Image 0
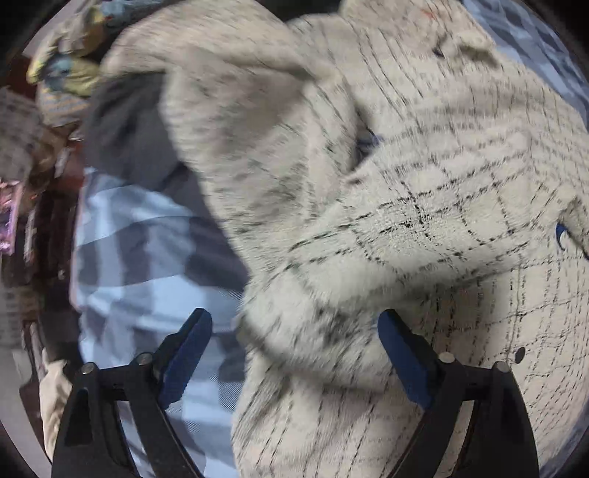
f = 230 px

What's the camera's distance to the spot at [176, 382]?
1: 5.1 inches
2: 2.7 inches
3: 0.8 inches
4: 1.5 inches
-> 2: 2.7 inches
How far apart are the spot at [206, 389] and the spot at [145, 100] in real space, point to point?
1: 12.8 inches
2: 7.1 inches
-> 1: 12.8 inches
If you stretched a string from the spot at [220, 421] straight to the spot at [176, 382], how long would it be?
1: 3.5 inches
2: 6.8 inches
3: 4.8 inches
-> 2: 6.8 inches
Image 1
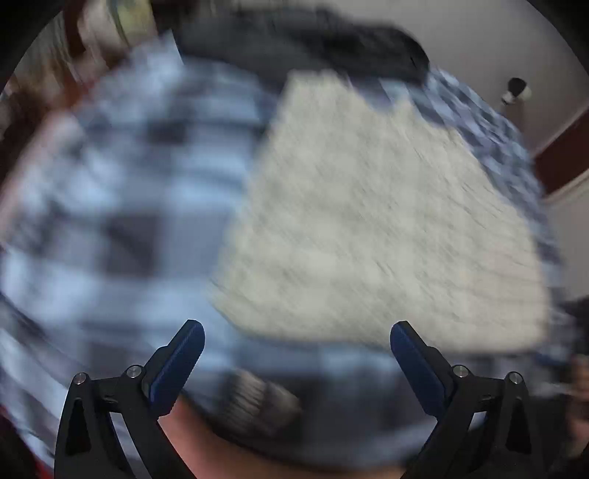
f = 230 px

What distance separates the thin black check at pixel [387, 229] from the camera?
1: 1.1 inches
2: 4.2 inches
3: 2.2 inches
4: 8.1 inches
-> 4: 8.1 inches
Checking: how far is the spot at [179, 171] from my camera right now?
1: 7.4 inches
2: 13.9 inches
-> 1: 7.4 inches
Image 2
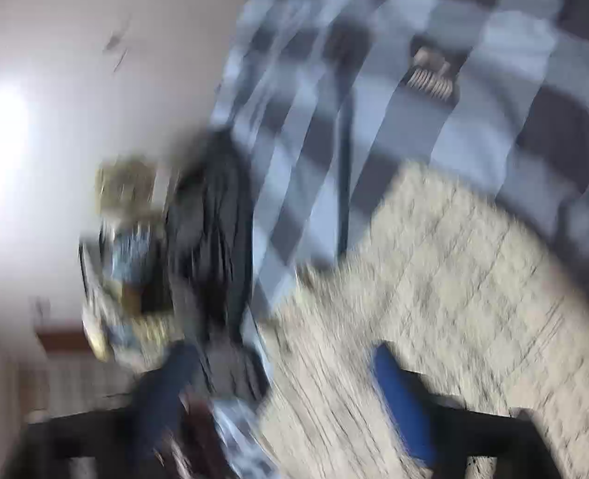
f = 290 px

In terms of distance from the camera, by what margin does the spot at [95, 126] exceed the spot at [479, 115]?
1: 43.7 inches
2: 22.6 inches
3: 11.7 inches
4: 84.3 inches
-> 1: 43.7 inches
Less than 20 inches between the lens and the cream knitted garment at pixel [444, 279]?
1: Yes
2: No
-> 1: Yes
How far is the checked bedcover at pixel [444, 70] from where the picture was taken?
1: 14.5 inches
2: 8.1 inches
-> 2: 8.1 inches
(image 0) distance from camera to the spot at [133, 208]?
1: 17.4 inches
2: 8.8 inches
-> 2: 8.8 inches
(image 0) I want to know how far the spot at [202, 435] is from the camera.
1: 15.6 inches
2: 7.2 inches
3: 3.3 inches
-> 2: 7.2 inches
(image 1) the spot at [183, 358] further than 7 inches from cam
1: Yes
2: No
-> 2: No
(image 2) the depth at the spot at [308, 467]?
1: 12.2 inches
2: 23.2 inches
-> 1: 12.2 inches
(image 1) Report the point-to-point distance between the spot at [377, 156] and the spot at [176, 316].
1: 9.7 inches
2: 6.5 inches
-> 1: 9.7 inches
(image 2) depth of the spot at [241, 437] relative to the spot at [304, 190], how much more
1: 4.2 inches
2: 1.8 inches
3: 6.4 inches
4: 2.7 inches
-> 3: 6.4 inches
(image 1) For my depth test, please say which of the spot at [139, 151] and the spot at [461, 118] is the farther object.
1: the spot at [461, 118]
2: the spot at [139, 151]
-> 1: the spot at [461, 118]
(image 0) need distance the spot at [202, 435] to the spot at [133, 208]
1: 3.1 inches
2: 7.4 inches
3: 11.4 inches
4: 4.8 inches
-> 3: 11.4 inches
